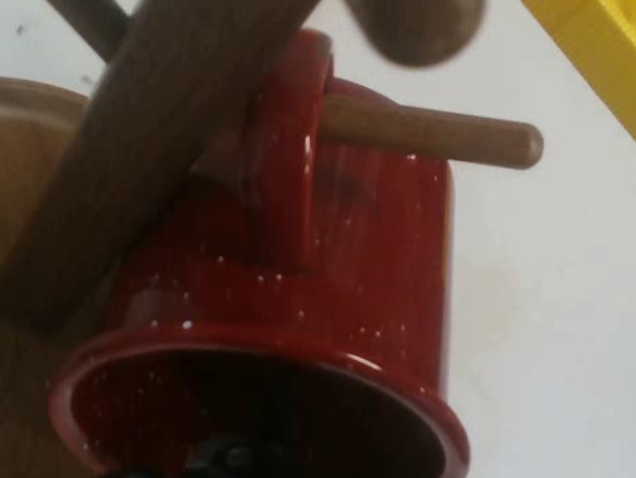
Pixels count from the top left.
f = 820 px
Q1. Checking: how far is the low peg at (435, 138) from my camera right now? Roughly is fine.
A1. 15 centimeters.

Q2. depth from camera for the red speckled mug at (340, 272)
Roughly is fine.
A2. 17 centimeters.

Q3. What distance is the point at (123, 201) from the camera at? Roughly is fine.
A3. 18 centimeters.

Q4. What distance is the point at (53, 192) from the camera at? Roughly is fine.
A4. 18 centimeters.

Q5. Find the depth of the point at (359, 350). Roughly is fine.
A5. 16 centimeters.

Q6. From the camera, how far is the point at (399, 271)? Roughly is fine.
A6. 18 centimeters.

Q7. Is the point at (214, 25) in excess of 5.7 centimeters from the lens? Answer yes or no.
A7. Yes.

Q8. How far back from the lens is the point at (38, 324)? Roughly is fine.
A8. 24 centimeters.

